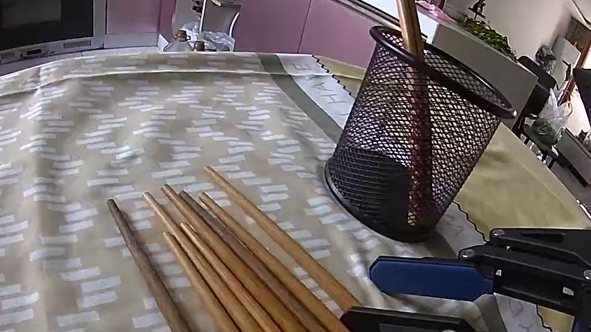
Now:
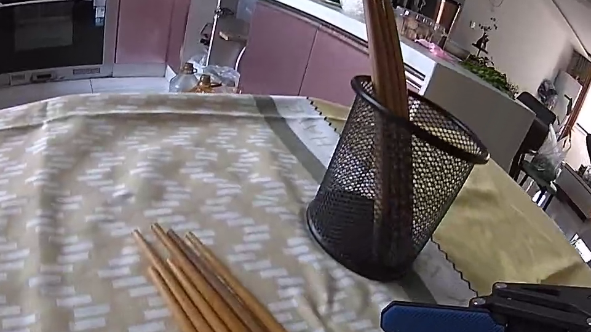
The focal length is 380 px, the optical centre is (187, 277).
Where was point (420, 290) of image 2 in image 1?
[445, 251]
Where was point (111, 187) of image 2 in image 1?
[113, 149]
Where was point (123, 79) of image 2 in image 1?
[115, 50]
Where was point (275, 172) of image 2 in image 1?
[287, 129]
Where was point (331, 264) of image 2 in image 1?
[355, 225]
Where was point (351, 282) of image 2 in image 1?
[377, 243]
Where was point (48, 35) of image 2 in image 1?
[37, 11]
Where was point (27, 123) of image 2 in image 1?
[19, 89]
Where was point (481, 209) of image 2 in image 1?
[495, 169]
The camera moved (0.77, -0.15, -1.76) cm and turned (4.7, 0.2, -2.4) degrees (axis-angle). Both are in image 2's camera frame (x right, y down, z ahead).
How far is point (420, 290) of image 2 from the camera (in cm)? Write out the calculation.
Same point in image 1: (445, 251)
Lens distortion: too large to triangulate
Depth by eye ~ 21.0 cm
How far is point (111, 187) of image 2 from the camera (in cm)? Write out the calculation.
Same point in image 1: (113, 149)
Lens distortion: too large to triangulate
Depth by eye ~ 22.9 cm
